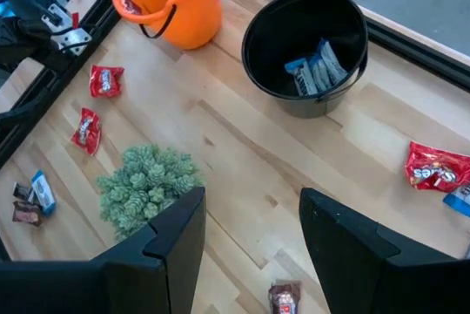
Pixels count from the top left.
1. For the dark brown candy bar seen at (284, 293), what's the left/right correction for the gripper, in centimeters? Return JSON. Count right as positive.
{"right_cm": 5.5}
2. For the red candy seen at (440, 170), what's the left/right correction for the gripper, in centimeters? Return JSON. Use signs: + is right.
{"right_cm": 24.2}
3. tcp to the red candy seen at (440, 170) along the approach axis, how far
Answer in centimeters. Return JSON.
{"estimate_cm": 21.8}
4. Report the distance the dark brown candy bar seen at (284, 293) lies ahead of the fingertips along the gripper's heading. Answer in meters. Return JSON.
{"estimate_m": 0.183}
